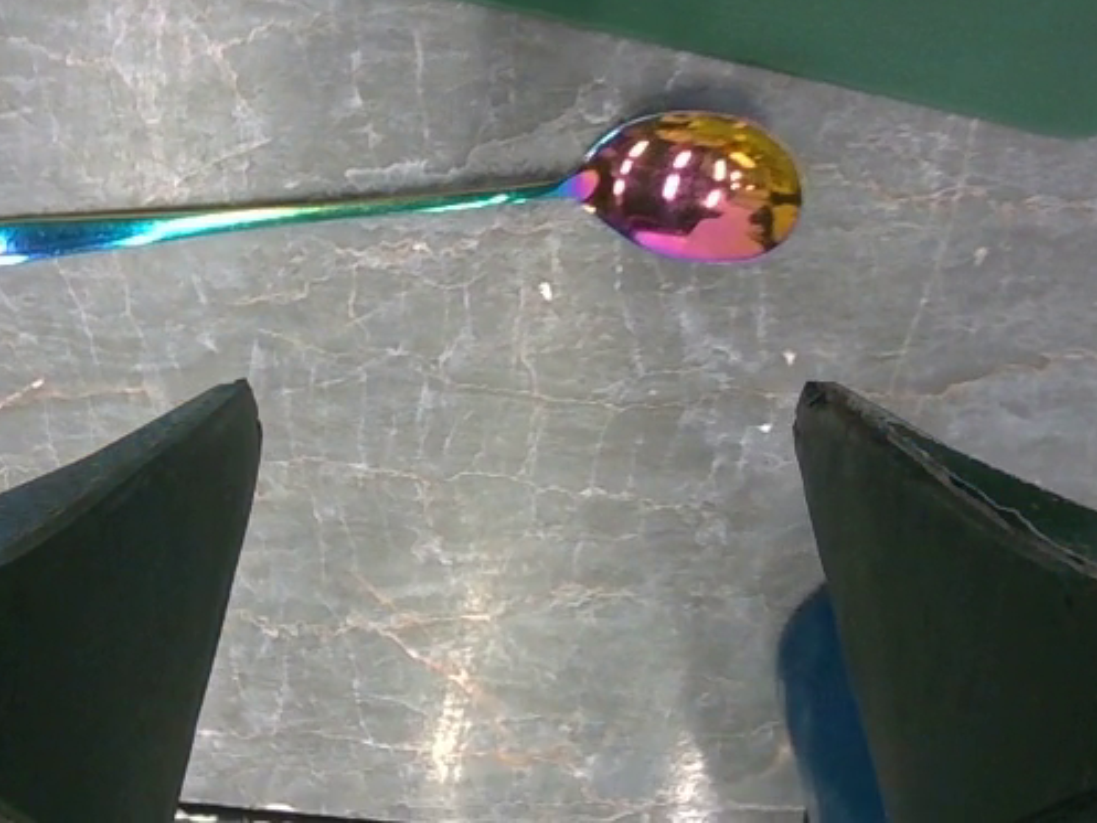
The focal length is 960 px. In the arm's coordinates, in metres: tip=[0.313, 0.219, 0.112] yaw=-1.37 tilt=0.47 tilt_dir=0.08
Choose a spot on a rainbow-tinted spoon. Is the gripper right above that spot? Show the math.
Rainbow-tinted spoon: pixel (687, 177)
Going straight down, the gripper lands at: (505, 201)
Gap right in the picture ≈ 0.041 m
Gap up in the picture ≈ 0.011 m
Picture right, in the arm's axes = (cos(yaw), sin(yaw)) = (cos(-1.37), sin(-1.37)) = (0.199, -0.980)
Picture up, in the arm's axes = (-sin(yaw), cos(yaw)) = (0.980, 0.199)
Move = gap right × picture right + gap up × picture up = 0.041 × (0.199, -0.980) + 0.011 × (0.980, 0.199) = (0.019, -0.038) m
New position = tip + move = (0.313, 0.219) + (0.019, -0.038) = (0.332, 0.181) m
Distance to move = √(0.019² + (-0.038)²) = 0.042 m
Lined up (within 0.02 m)? 0.042 ≥ 0.02, so no
